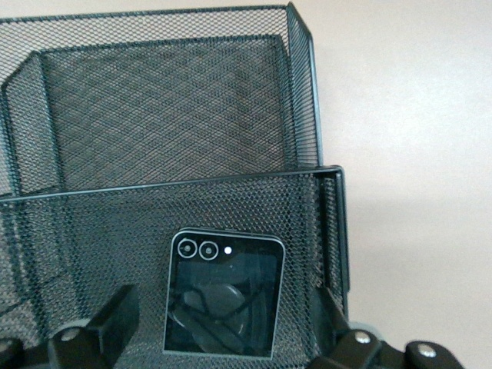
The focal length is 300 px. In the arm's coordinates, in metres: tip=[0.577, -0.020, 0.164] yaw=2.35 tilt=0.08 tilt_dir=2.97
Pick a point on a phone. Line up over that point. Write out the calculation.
Phone: at (224, 287)
Spot straight below the gripper: (228, 279)
Error right in the image ≈ -0.002 m
Error up in the image ≈ -0.005 m
Image right, in the arm's axes = (cos(yaw), sin(yaw)) = (cos(2.35), sin(2.35)) = (-0.703, 0.711)
Image up, in the arm's axes = (-sin(yaw), cos(yaw)) = (-0.711, -0.703)
Move = error right × image right + error up × image up = -0.002 × (-0.703, 0.711) + (-0.005) × (-0.711, -0.703) = (0.005, 0.002) m
Target = tip + move = (0.577, -0.020) + (0.005, 0.002) = (0.582, -0.018) m
Length of the move = √(0.005² + 0.002²) = 0.005 m
Lined up already (within 0.02 m)? 0.005 < 0.02, so yes
